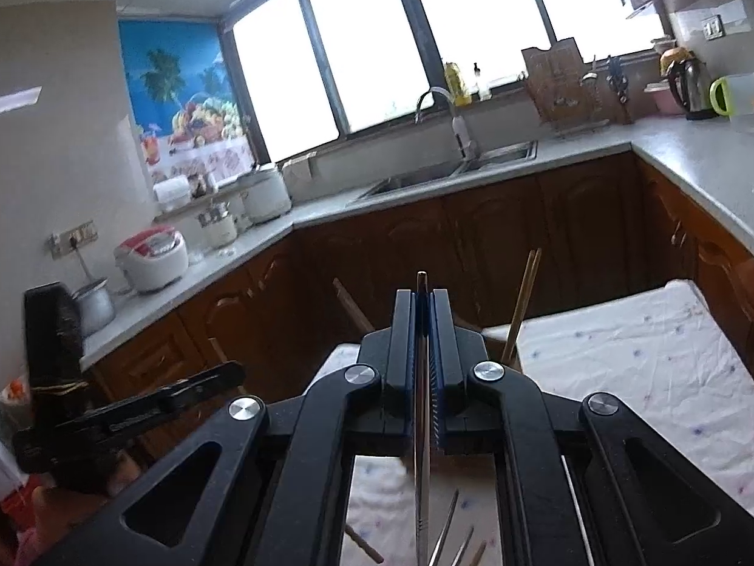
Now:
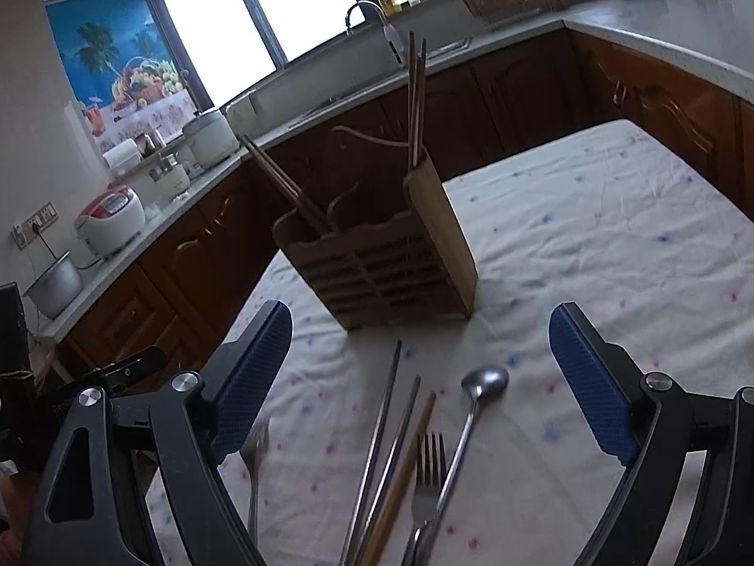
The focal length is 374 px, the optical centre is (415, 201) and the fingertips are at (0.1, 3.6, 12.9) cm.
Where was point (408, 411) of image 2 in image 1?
[460, 553]
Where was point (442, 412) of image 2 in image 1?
[490, 560]
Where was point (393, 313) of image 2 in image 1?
[455, 467]
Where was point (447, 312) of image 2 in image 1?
[506, 473]
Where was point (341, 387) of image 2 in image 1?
[399, 521]
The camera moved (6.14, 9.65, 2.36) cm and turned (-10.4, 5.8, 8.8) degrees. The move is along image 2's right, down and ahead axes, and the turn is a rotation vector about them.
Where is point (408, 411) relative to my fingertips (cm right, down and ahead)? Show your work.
In image 1: (460, 553)
Lens distortion: too large to triangulate
Depth ≈ 23.7 cm
Right of the camera ≈ -0.5 cm
Down from the camera ≈ 15.0 cm
Offset = (right, down, depth) - fingertips = (-0.5, 15.0, 23.7) - (0.1, 3.6, 12.9) = (-0.6, 11.4, 10.8) cm
Between the fingers? no
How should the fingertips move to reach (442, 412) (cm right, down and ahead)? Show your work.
In image 1: (490, 560)
Lens distortion: too large to triangulate
Depth ≈ 22.5 cm
Right of the camera ≈ 1.8 cm
Down from the camera ≈ 14.4 cm
Offset = (right, down, depth) - fingertips = (1.8, 14.4, 22.5) - (0.1, 3.6, 12.9) = (1.7, 10.8, 9.6) cm
Between the fingers? no
